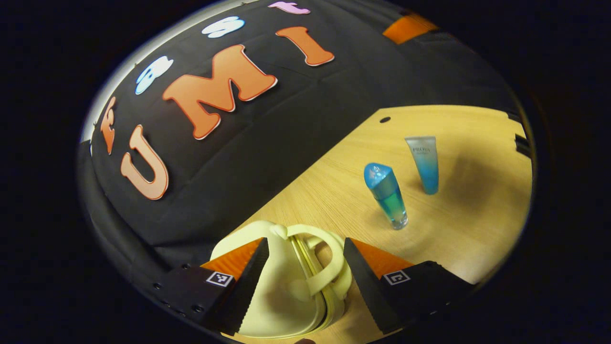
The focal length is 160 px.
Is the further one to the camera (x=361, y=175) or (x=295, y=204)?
(x=295, y=204)

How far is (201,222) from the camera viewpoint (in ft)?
1.883

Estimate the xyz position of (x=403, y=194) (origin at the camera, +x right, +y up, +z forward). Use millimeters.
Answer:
(213, -47, 281)

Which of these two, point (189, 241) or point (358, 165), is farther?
point (189, 241)

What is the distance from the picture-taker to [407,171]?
0.314 m

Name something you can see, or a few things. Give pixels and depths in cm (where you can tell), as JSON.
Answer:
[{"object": "blue tube", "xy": [425, 163], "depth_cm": 19.9}, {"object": "small pale yellow suitcase", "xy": [281, 287]}, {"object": "dark fixture", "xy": [522, 143]}, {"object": "tabletop", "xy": [385, 120], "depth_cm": 58.6}, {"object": "wooden table", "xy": [334, 191], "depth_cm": 44.9}, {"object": "blue-green bottle", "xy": [387, 196], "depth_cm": 17.3}]

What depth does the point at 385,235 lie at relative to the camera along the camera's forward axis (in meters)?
0.239

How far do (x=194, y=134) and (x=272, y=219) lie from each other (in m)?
0.473

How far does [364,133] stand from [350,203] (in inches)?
16.18

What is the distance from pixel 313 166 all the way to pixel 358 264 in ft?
1.935

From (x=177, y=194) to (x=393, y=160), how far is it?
32.24 inches

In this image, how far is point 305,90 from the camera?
0.537 m

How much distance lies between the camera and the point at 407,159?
34.2cm

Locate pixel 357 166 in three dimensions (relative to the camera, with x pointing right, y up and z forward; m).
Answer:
(0.168, 0.031, 0.473)

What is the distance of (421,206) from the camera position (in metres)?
0.228

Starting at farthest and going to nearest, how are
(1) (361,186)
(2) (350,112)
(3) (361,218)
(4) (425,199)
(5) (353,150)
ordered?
(2) (350,112)
(5) (353,150)
(1) (361,186)
(3) (361,218)
(4) (425,199)

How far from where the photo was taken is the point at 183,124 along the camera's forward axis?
0.410 m

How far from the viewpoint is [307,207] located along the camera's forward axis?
46.8cm
